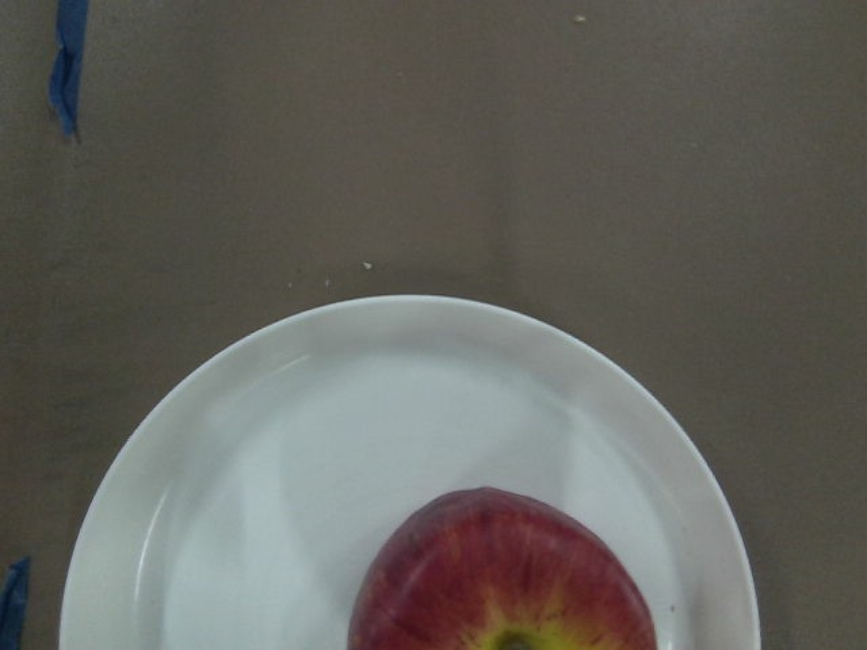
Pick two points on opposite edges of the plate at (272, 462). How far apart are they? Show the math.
Physical span ≈ 16.2 cm
Opposite edges: (107, 473), (710, 473)
Apparent span = 710 - 107 = 603 px
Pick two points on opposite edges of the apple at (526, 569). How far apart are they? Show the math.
Physical span ≈ 5.8 cm
Opposite edges: (370, 569), (623, 569)
Apparent span = 623 - 370 = 253 px
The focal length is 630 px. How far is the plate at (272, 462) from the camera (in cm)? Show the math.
Distance = focal length · physical span / apparent span = 630 · 16.2 / 603 = 16.9 cm
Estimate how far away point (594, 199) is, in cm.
19.2
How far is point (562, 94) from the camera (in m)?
0.19
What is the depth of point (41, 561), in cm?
18.8
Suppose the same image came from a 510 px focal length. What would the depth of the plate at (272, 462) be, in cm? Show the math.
Distance = focal length · physical span / apparent span = 510 · 16.2 / 603 = 13.7 cm
